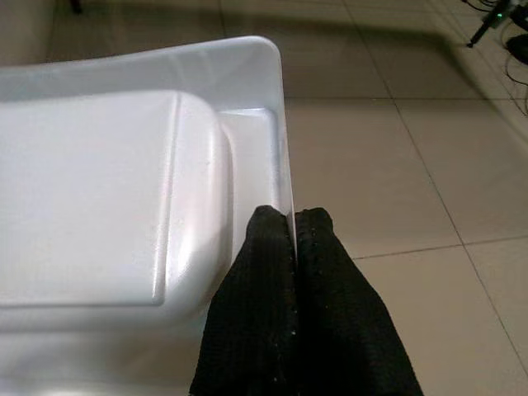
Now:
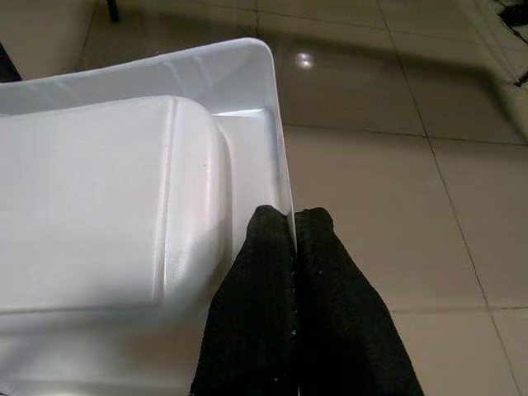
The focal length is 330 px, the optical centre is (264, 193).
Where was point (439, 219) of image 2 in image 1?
[411, 171]
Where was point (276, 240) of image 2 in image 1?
on the gripper
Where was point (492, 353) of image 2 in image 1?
[470, 285]
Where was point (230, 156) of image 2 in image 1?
moved
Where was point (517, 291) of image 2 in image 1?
[487, 228]
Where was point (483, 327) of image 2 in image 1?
[460, 263]
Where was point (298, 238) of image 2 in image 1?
on the gripper
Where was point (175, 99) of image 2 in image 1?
moved
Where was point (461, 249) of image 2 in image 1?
[434, 196]
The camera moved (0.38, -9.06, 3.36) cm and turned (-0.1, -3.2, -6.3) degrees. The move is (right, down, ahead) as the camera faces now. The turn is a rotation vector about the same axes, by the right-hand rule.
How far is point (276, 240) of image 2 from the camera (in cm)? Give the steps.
Same point in image 1: it moves with the camera, so can't triangulate
Estimated depth ≈ 7.6 cm
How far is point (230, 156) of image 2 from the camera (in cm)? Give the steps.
Same point in image 1: it moved, so can't triangulate
Estimated depth ≈ 13.0 cm
